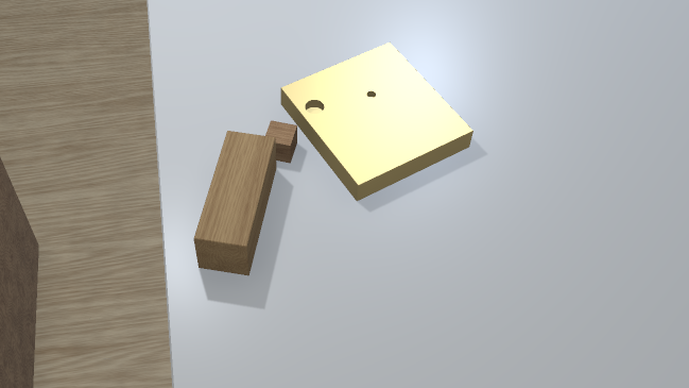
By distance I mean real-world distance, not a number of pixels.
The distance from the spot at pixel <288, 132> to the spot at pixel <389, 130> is 5 in.
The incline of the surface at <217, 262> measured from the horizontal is 90°.
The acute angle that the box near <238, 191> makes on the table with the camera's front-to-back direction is 5°.
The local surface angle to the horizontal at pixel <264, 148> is 0°.
